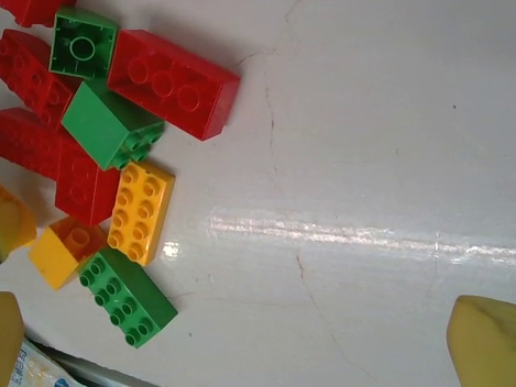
Q1. Picture-wise, is the red lego brick at 185,89 up or down from the orange-yellow brick at 144,194?
A1. up

Q2. The green block at 139,309 wider than 7 cm? True or false?
A2. false

Q3. To land on the green block at 139,309, should the red lego brick at 185,89 move up or down on screen?
A3. down

